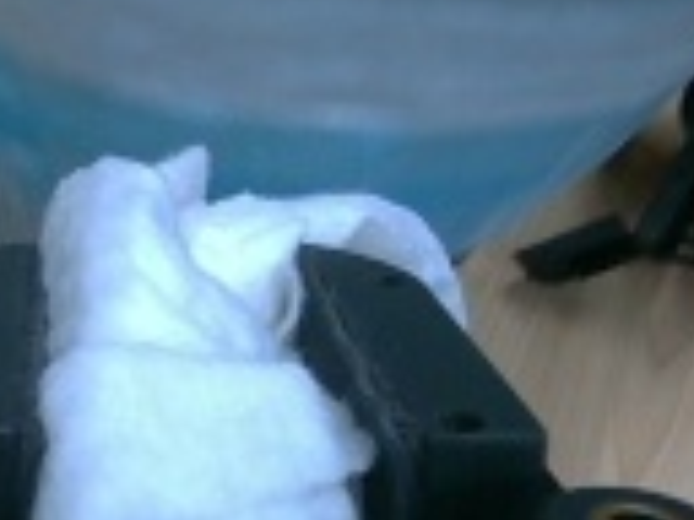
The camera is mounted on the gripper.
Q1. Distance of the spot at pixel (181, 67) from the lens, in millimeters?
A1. The camera is separated from the spot at pixel (181, 67) by 149 millimeters.

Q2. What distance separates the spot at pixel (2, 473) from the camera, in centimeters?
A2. The camera sees the spot at pixel (2, 473) at a depth of 7.8 centimeters.

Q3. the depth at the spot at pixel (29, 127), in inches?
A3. In this image, the depth of the spot at pixel (29, 127) is roughly 6.3 inches.

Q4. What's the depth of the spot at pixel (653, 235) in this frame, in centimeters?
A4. Looking through the camera, the spot at pixel (653, 235) is about 45.0 centimeters away.

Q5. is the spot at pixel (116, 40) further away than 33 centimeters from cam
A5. No

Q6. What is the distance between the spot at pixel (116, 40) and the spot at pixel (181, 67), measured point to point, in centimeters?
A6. Taking depth into account, the spot at pixel (116, 40) and the spot at pixel (181, 67) are 0.9 centimeters apart.

